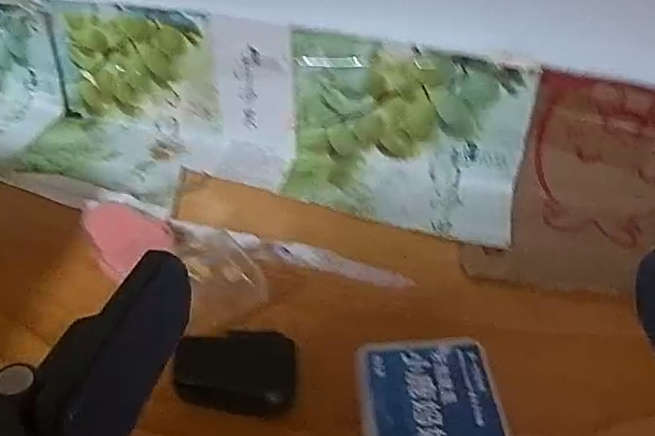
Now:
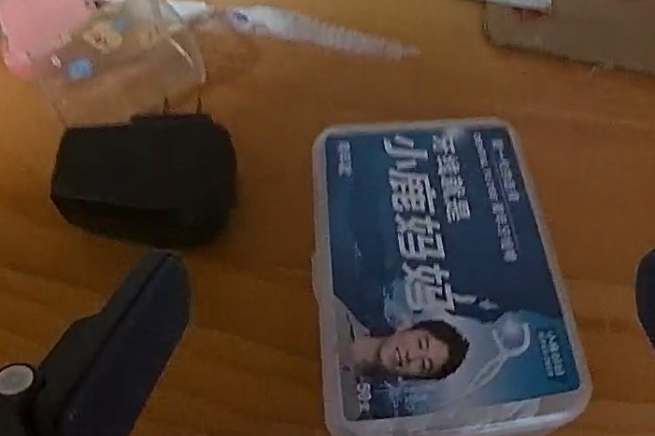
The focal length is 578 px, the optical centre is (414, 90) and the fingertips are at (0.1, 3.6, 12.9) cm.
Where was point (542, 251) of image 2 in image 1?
[499, 419]
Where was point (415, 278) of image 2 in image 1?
[426, 435]
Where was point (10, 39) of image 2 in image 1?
[105, 252]
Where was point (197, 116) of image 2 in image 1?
[274, 333]
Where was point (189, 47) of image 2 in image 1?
[255, 277]
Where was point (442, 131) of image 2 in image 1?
[436, 348]
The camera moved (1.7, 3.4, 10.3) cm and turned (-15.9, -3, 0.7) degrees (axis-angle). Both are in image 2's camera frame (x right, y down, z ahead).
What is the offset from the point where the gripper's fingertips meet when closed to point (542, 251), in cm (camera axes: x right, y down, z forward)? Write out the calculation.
Match in image 1: (499, 419)
Lens distortion: too large to triangulate
Depth ≈ 13.6 cm
Right of the camera ≈ 3.1 cm
Down from the camera ≈ 4.0 cm
Offset = (right, down, depth) - fingertips = (3.1, 4.0, 13.6) - (0.1, 3.6, 12.9) = (3.0, 0.4, 0.7) cm
Between the fingers? maybe
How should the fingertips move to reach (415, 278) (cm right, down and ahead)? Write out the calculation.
Match in image 1: (426, 435)
Lens distortion: large, but it has little effect on this depth
Corrected for the turn = (426, 435) rotated by (15.9, 3, -0.7) degrees = (456, 244)
Disparity in x = 456 - 415 = 41 px
Pixels from centre = 456 - 414 = 42 px
Depth = (focal length * move right - pixels from centre * move ahead) / disparity = (578 * 1.7 - 42 * 10.3) / 41 = (982.6 - 432.6) / 41 = 550 / 41 = 13.4 cm
Right of the camera = (x - centre x) * depth / focal length = (415 - 414) * 13.4 / 578 = 0.0 cm
Down from the camera = (y - centre y) * depth / focal length = (278 - 90) * 13.4 / 578 = 4.4 cm
Offset = (right, down, depth) - fingertips = (0.0, 4.4, 13.4) - (0.1, 3.6, 12.9) = (-0.1, 0.8, 0.5) cm
Between the fingers? yes
